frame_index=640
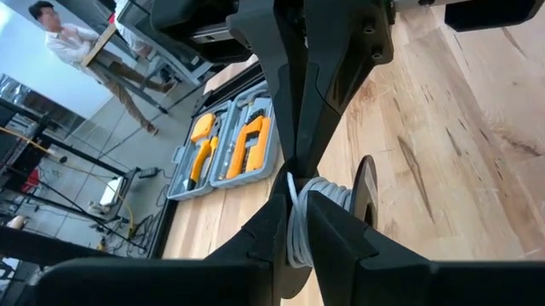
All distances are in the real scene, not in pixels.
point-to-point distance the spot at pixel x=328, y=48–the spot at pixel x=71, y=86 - 5087 millimetres
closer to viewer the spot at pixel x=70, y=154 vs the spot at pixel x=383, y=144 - the spot at pixel x=383, y=144
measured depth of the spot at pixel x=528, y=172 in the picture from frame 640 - 209 millimetres
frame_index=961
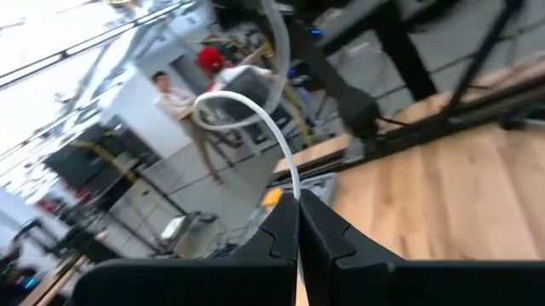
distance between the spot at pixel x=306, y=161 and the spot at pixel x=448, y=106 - 437 millimetres
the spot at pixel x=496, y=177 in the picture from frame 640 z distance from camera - 221 millimetres
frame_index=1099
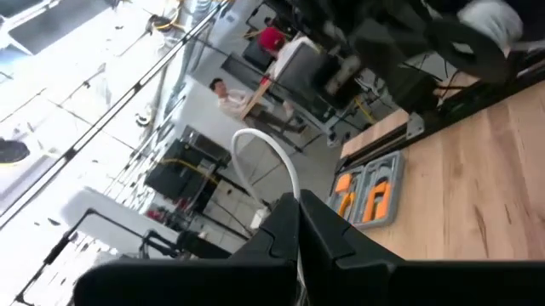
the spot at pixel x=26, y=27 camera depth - 2297 millimetres
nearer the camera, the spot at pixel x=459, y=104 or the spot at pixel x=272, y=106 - the spot at pixel x=459, y=104
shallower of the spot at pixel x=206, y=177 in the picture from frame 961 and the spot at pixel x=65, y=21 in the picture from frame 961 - the spot at pixel x=65, y=21 in the picture from frame 961
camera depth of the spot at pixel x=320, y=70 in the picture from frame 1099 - 301 millimetres
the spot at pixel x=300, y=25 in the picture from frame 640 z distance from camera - 136 millimetres
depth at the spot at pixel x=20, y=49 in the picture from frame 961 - 2981 millimetres
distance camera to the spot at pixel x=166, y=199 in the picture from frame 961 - 3127 millimetres
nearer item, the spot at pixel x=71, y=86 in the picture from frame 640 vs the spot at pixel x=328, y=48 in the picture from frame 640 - the spot at pixel x=328, y=48 in the picture from frame 640
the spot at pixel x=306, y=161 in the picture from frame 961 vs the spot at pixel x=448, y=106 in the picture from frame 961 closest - the spot at pixel x=448, y=106 in the picture from frame 961
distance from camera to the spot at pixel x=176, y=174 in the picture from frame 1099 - 2835 millimetres
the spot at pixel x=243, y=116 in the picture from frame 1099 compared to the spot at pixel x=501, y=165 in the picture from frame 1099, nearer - the spot at pixel x=501, y=165 in the picture from frame 1099
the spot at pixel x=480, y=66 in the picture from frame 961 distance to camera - 473 millimetres
